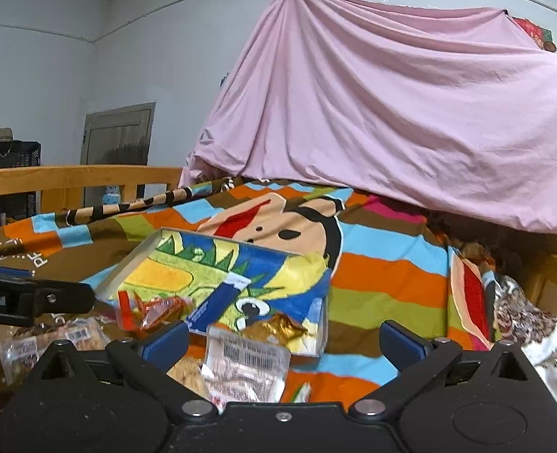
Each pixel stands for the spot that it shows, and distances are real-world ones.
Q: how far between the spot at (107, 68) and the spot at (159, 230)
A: 1972mm
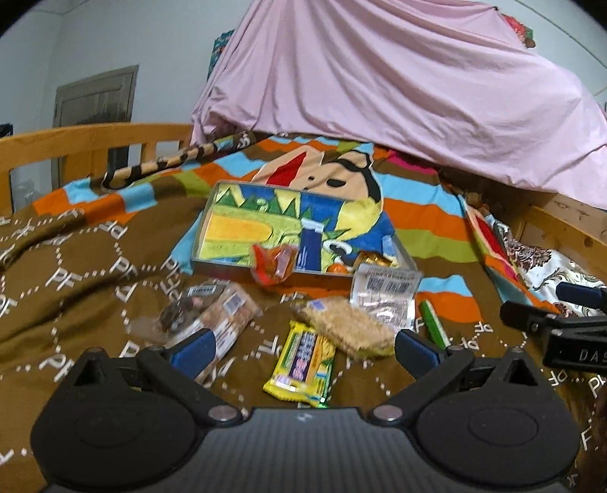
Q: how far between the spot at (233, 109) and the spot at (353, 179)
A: 475mm
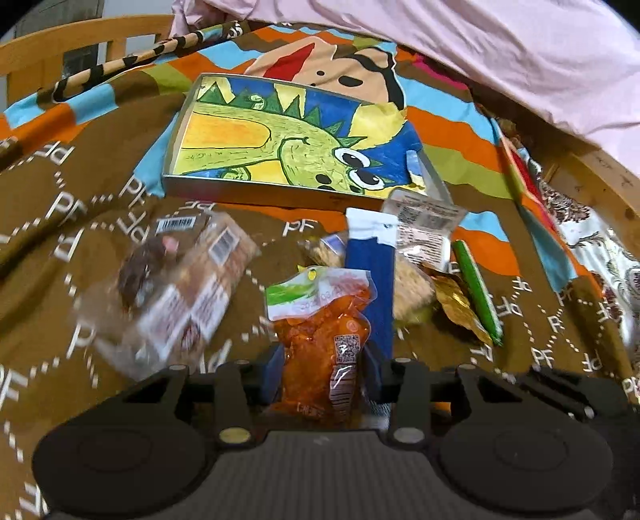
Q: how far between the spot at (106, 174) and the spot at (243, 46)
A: 434mm
